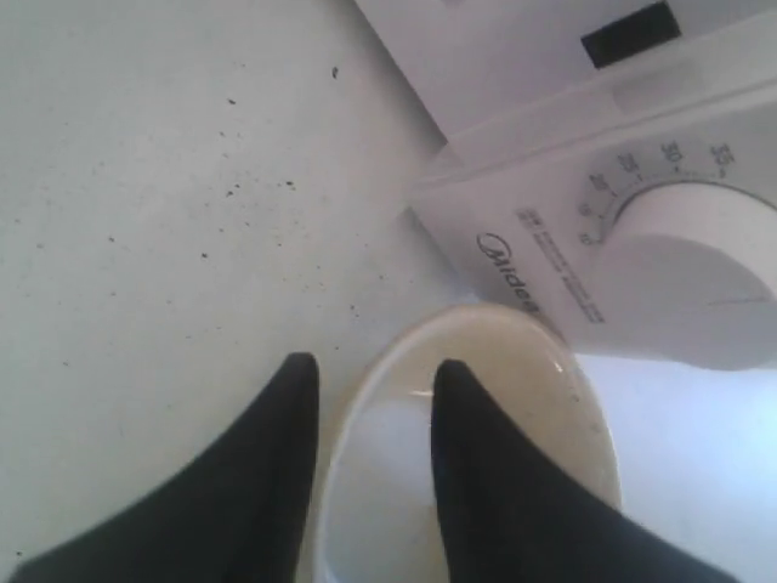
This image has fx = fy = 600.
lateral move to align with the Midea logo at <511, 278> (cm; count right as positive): +4.2
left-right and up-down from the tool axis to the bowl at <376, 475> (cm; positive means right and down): (-0.2, +6.4)
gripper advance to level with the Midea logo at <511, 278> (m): 0.077
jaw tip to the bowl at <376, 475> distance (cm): 9.0
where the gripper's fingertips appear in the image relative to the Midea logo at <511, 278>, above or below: below
